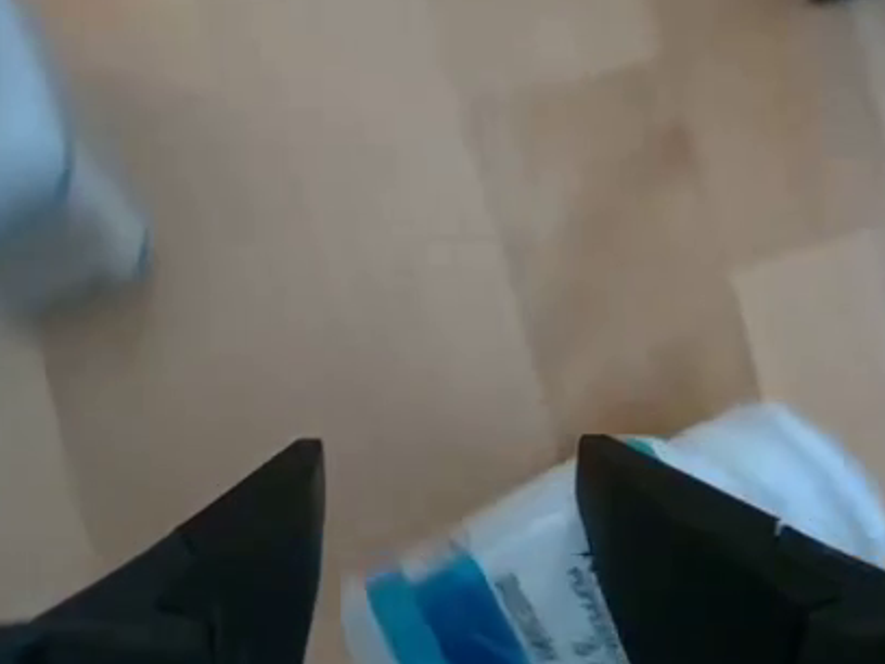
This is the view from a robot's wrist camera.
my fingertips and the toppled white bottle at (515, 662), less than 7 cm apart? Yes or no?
Yes
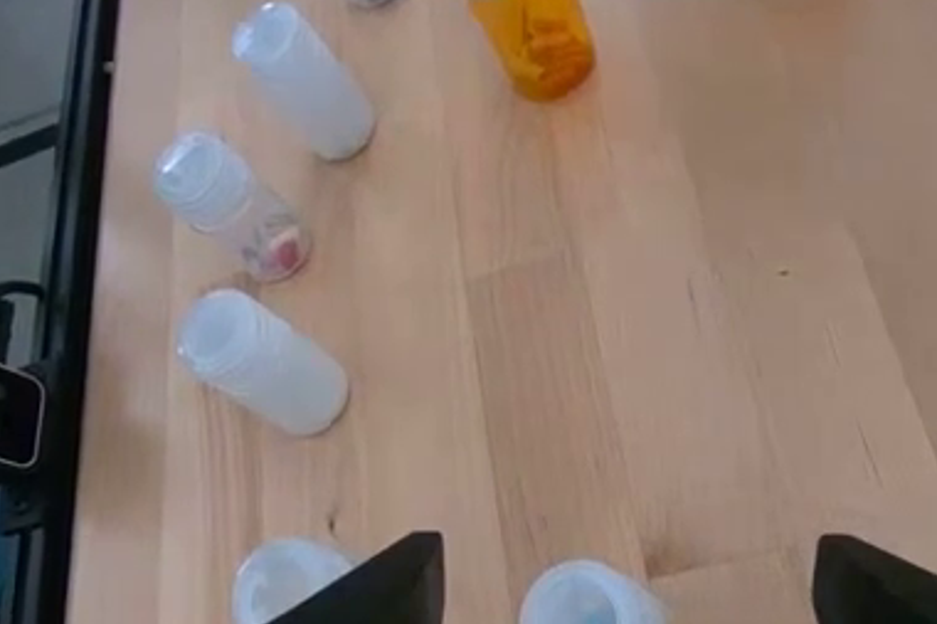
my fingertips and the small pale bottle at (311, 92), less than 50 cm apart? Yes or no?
Yes
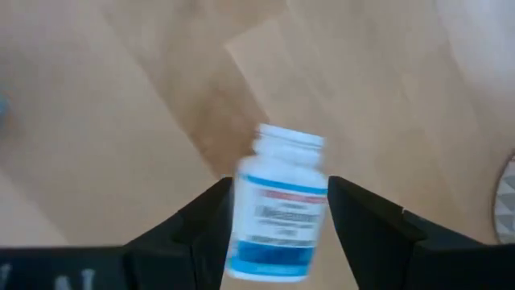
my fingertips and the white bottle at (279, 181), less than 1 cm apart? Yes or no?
No
